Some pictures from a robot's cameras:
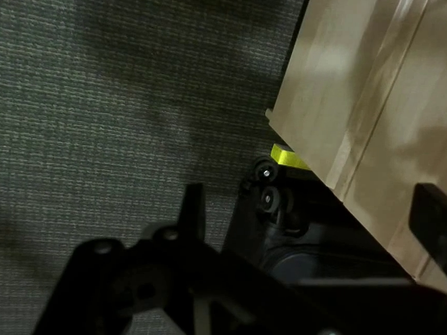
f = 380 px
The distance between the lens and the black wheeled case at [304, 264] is 70.6 centimeters.
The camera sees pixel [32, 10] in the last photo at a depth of 65.6 centimeters.
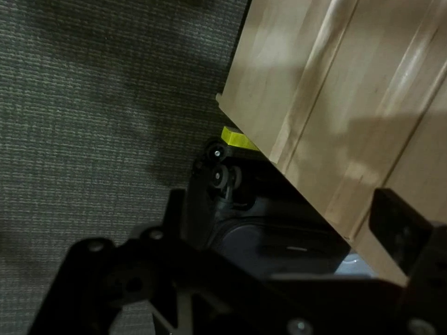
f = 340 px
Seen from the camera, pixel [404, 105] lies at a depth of 30.0 centimeters.
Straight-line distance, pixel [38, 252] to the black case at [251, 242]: 52.7 centimeters.
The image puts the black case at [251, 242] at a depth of 70.3 centimeters.
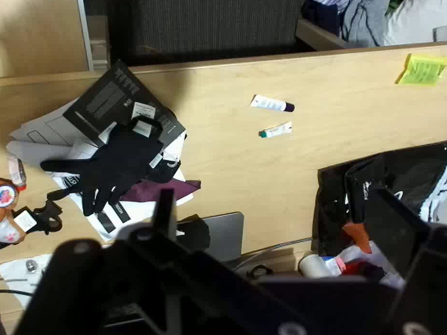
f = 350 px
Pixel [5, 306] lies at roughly 77.0 centimeters from the camera.
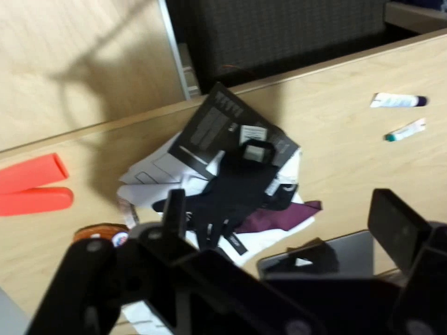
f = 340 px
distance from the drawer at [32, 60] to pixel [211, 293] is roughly 52.0 centimeters
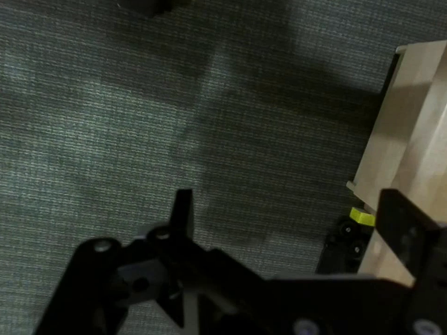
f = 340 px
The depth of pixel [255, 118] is 90.4 centimeters.
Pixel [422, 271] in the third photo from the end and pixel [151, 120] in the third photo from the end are 50.2 centimeters apart.
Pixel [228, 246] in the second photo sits 69.2 centimeters from the camera.
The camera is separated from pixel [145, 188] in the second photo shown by 83.7 centimeters.
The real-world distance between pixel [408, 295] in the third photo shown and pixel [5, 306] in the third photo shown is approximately 91.5 centimeters.
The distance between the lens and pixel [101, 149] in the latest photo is 88.6 centimeters.
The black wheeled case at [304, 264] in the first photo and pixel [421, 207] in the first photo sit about 58.3 centimeters from each other.
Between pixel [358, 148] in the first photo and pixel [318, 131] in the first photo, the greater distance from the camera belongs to pixel [318, 131] in the first photo.
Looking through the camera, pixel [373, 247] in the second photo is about 31.1 centimeters away.
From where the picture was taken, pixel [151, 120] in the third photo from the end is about 55.7 centimeters away.
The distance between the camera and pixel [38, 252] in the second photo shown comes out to 82.3 centimeters.
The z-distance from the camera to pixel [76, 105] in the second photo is 70.1 centimeters.
